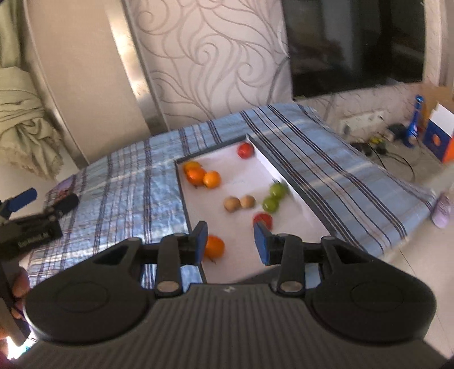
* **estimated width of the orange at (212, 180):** 33 mm
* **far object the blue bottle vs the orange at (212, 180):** the blue bottle
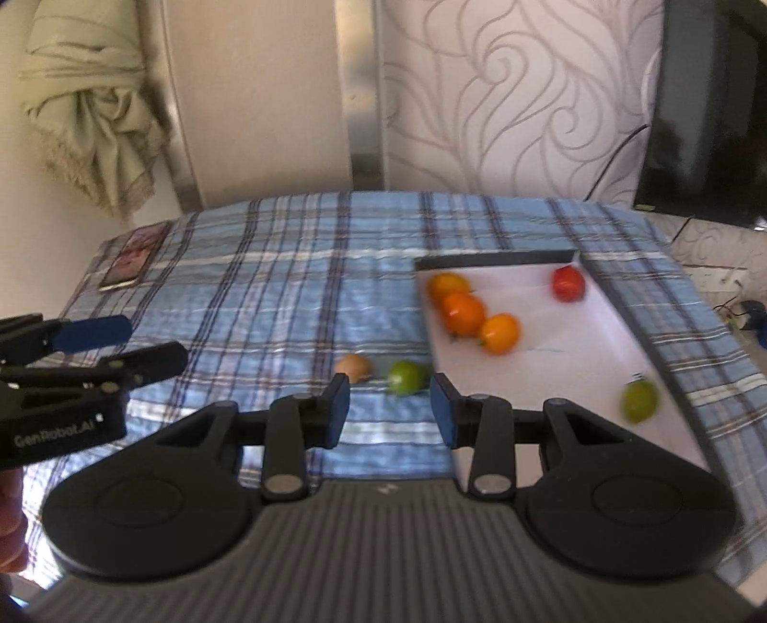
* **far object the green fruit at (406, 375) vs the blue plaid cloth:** the blue plaid cloth
